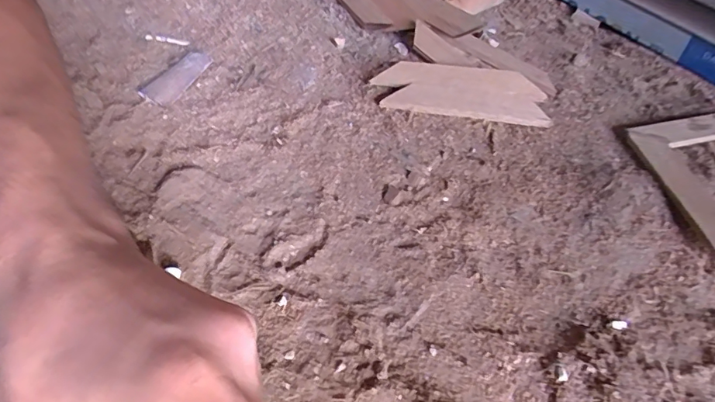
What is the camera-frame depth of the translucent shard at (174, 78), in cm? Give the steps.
Opposite edges: (147, 100), (209, 55)
True size across the view ≈ 10.0 cm
Apparent size = sqrt((209 - 147)^2 + (100 - 55)^2) = 77 px
Focal length ≈ 470 px
Distance = focal length * true size / apparent size = 470 * 10.0 / 77 = 61.0 cm
